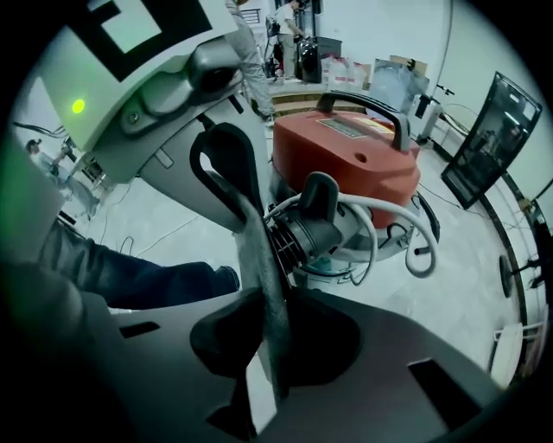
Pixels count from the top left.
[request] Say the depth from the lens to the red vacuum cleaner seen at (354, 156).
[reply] 0.099 m
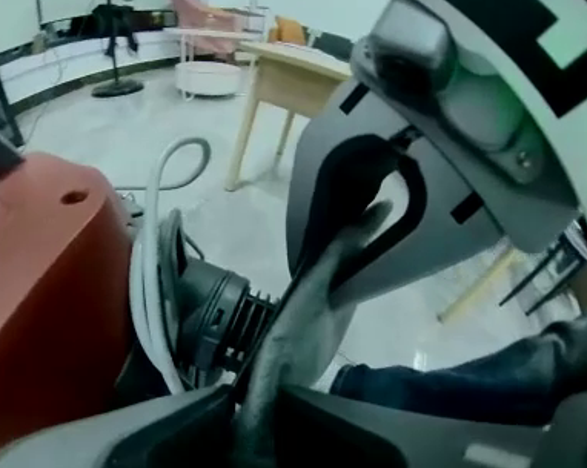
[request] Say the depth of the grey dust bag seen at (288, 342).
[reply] 0.102 m
